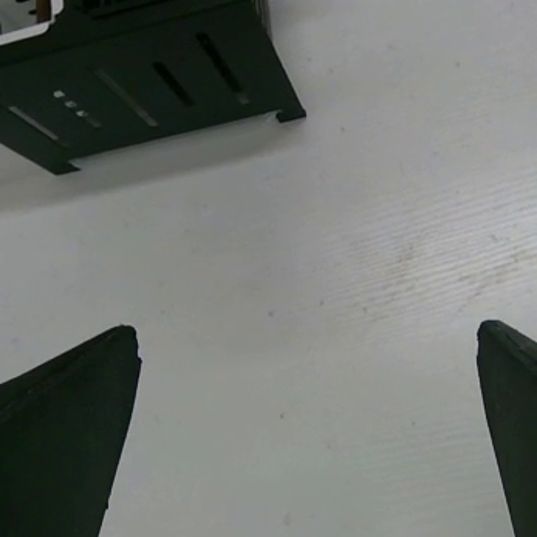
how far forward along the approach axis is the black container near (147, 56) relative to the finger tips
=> 20.6 cm
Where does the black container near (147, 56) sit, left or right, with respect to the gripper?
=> left
